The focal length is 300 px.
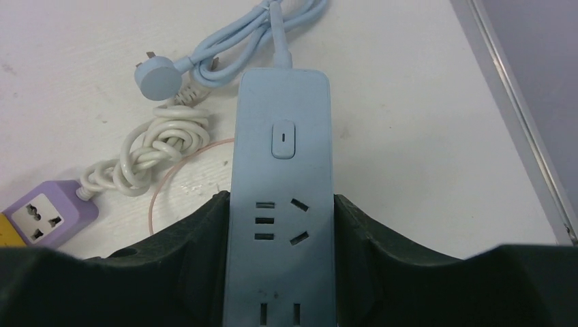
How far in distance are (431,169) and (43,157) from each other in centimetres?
40.9

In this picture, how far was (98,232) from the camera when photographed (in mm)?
296

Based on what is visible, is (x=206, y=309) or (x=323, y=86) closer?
(x=206, y=309)

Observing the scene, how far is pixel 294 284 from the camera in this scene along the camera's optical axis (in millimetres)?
119

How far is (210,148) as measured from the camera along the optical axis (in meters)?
0.311

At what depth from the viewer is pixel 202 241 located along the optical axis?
9.4 cm

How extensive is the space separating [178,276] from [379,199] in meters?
0.277

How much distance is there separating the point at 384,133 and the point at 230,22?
208mm

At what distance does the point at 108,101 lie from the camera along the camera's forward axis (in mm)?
307

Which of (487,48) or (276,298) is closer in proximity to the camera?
(276,298)

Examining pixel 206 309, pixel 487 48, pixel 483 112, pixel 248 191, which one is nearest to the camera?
pixel 206 309

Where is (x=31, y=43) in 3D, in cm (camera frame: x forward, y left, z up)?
(30.6, 26.7, 12.6)

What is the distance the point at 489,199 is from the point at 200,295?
1.134 ft

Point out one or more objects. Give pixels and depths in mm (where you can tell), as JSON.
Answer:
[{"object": "thin pink cable", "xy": [167, 177]}, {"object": "pale blue round plug", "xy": [158, 78], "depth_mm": 257}, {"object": "pale blue power strip", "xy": [283, 205], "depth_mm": 128}]

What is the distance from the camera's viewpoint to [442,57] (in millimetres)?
337

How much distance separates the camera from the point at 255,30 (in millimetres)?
294

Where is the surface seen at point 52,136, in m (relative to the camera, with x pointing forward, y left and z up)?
(0.300, 0.240, 0.027)

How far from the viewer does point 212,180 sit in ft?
1.011
